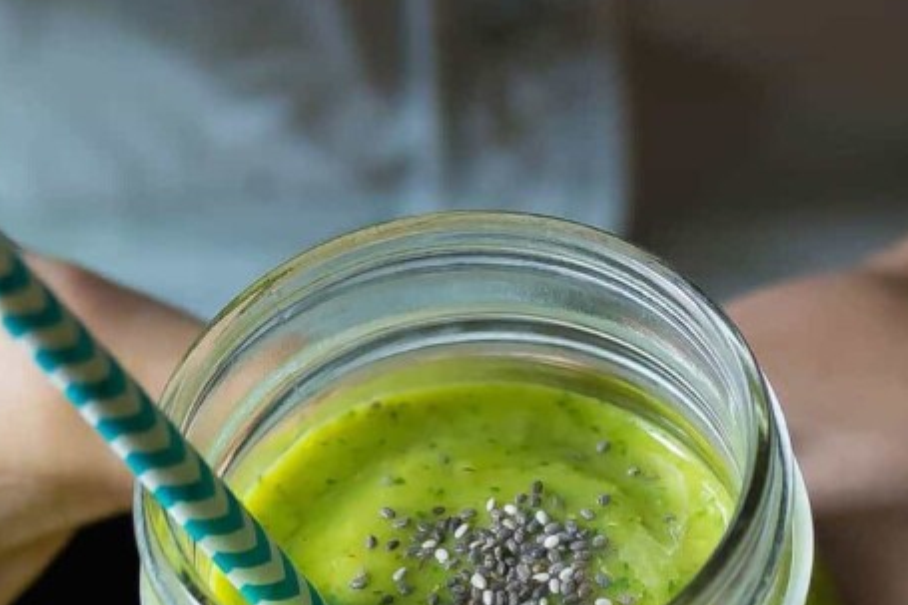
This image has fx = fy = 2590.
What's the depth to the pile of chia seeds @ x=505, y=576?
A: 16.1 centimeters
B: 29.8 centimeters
B
